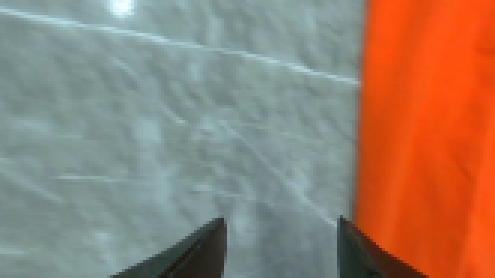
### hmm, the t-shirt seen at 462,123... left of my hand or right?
Right

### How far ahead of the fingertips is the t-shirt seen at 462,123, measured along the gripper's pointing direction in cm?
Approx. 6.8 cm

